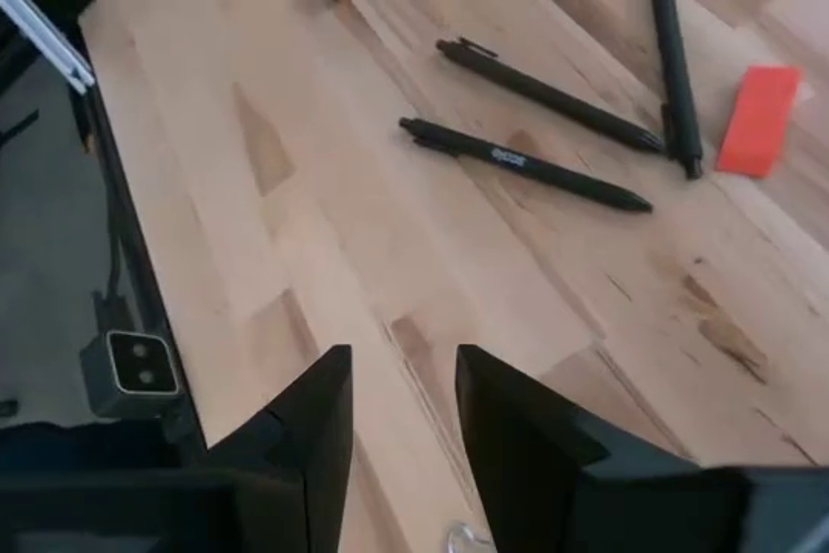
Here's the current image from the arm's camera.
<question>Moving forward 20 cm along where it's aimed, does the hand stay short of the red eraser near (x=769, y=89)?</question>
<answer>no</answer>
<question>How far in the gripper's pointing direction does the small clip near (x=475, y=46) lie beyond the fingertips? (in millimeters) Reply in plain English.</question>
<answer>In the gripper's forward direction, the gap from the tips to the small clip near (x=475, y=46) measures 220 mm.</answer>
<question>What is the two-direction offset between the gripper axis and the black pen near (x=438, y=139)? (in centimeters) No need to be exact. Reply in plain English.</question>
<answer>Aligning the claw with the black pen near (x=438, y=139) in gripper coordinates takes 3 cm right and 3 cm up.</answer>
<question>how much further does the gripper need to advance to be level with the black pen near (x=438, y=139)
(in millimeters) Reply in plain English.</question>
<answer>Ignoring sideways offset, the black pen near (x=438, y=139) is ahead of the fingertips along the gripper's axis by 193 mm.</answer>
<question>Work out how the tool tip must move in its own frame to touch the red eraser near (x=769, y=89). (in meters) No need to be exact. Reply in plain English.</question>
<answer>The TCP reaches the red eraser near (x=769, y=89) after a tool-frame translation of 0.16 m right, 0.06 m up and 0.13 m forward.</answer>
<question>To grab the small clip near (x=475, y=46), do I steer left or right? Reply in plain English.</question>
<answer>To grasp the small clip near (x=475, y=46), the jaws have to slide right.</answer>
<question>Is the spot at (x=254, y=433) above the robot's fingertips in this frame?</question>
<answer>No.</answer>
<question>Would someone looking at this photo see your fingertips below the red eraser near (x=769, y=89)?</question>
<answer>Yes.</answer>
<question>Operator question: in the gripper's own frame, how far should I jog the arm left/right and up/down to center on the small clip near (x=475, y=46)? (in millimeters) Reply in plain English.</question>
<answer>The alignment correction needed for the small clip near (x=475, y=46) in the gripper's own frame is 53 mm right and 79 mm up.</answer>
